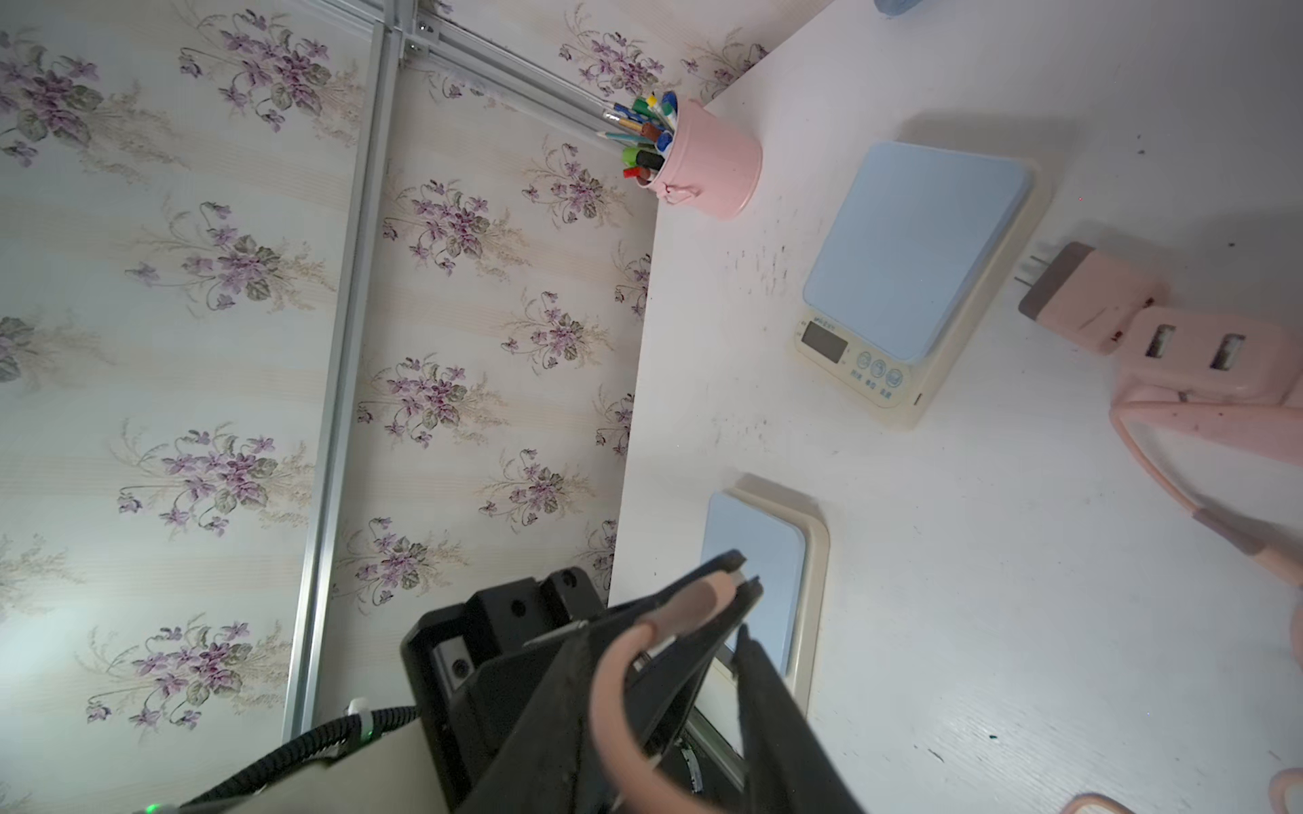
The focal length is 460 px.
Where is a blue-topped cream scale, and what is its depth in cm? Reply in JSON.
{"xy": [938, 216], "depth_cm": 30.4}
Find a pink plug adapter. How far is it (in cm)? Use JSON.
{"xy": [1088, 295], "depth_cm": 23.9}
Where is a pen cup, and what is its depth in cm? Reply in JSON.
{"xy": [708, 176], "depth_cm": 49.4}
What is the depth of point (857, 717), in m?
0.347
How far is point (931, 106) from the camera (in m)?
0.353
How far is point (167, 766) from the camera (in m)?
0.526
